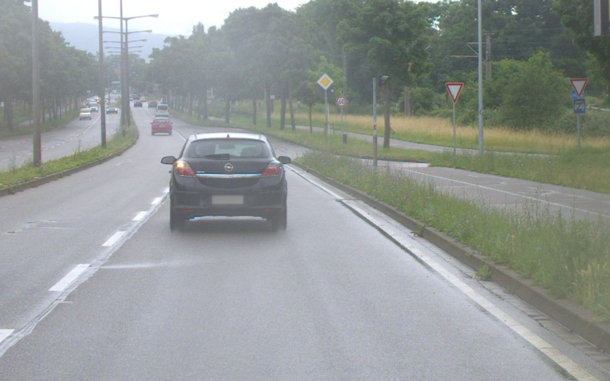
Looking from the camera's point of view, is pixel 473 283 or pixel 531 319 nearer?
pixel 531 319

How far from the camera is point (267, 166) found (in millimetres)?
23705

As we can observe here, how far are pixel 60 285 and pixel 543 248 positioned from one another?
4508 mm

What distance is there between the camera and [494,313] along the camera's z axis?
13489 mm

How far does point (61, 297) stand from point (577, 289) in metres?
4.36

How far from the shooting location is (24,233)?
2282 cm

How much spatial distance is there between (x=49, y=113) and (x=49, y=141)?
840 mm

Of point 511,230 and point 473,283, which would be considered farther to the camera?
point 511,230

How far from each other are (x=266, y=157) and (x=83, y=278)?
24.7ft

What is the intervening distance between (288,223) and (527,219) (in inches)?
245

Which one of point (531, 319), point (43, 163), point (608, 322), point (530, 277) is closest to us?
point (608, 322)

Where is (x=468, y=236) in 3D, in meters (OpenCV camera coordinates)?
(1.96, 0.55, 20.62)

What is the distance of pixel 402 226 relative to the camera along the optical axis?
24.8 metres

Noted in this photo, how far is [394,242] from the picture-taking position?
21.5 meters

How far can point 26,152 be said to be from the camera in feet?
151

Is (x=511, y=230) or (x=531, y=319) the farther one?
(x=511, y=230)

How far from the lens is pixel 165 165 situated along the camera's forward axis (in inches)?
937

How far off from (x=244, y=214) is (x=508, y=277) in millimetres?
7527

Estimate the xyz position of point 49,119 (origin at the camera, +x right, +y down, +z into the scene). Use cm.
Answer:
(-760, -212, 5116)

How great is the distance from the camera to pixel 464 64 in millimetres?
60550

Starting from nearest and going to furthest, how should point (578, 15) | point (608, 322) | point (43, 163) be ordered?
point (608, 322), point (43, 163), point (578, 15)

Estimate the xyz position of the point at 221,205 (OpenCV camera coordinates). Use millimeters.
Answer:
(-1154, 212, 23714)

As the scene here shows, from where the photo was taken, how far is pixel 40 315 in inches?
523
